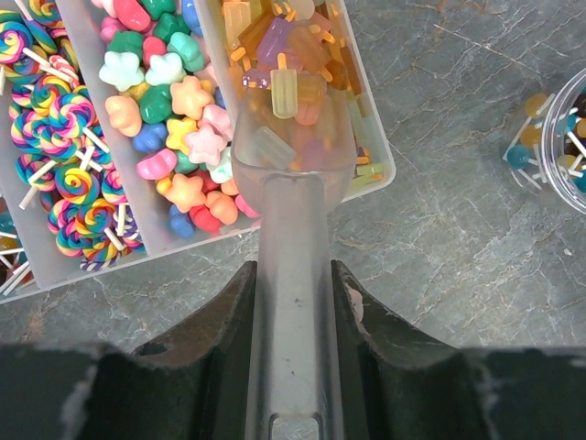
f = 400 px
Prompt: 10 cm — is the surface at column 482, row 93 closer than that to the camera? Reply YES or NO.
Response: NO

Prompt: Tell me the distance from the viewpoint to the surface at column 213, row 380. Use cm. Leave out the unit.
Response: 6.2

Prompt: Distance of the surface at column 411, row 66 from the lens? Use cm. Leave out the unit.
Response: 25.1

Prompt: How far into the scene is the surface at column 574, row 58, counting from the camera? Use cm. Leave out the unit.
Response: 24.1

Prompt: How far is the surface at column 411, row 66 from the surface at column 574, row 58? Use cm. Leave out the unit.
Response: 10.0

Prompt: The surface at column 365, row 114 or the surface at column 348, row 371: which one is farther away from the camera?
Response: surface at column 365, row 114

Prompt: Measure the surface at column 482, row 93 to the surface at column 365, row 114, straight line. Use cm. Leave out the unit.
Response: 9.2

